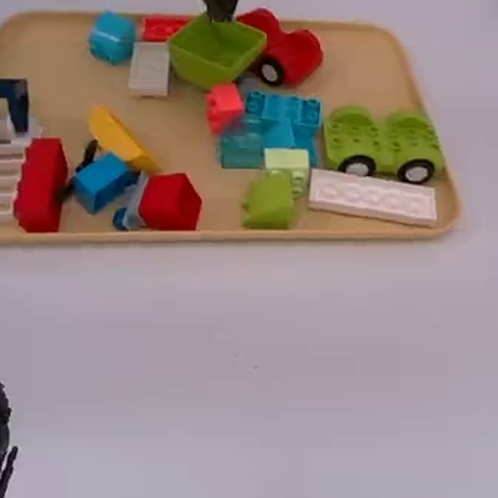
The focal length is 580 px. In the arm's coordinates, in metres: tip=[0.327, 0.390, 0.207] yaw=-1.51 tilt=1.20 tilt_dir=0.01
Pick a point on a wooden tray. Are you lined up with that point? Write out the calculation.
Wooden tray: at (326, 231)
Going straight down, the gripper lands: below the image
Error right in the image ≈ 0.056 m
Error up in the image ≈ 0.224 m
Image right, in the arm's axes = (cos(yaw), sin(yaw)) = (cos(-1.51), sin(-1.51)) = (0.061, -0.998)
Image up, in the arm's axes = (-sin(yaw), cos(yaw)) = (0.998, 0.061)
Move = error right · image right + error up · image up = 0.056 · (0.061, -0.998) + 0.224 · (0.998, 0.061) = (0.227, -0.042) m
New position = tip + move = (0.327, 0.390) + (0.227, -0.042) = (0.554, 0.348) m
Distance to move = √(0.227² + (-0.042)²) = 0.231 m
Lined up (within 0.02 m)? 0.231 ≥ 0.02, so no
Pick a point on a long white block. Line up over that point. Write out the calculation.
Long white block: at (371, 199)
Going straight down, the gripper lands: below the image
Error right in the image ≈ 0.090 m
Error up in the image ≈ 0.253 m
Image right, in the arm's axes = (cos(yaw), sin(yaw)) = (cos(-1.51), sin(-1.51)) = (0.061, -0.998)
Image up, in the arm's axes = (-sin(yaw), cos(yaw)) = (0.998, 0.061)
Move = error right · image right + error up · image up = 0.090 · (0.061, -0.998) + 0.253 · (0.998, 0.061) = (0.258, -0.074) m
New position = tip + move = (0.327, 0.390) + (0.258, -0.074) = (0.585, 0.316) m
Distance to move = √(0.258² + (-0.074)²) = 0.268 m
Lined up before moving (within 0.02 m)? 0.268 ≥ 0.02, so no
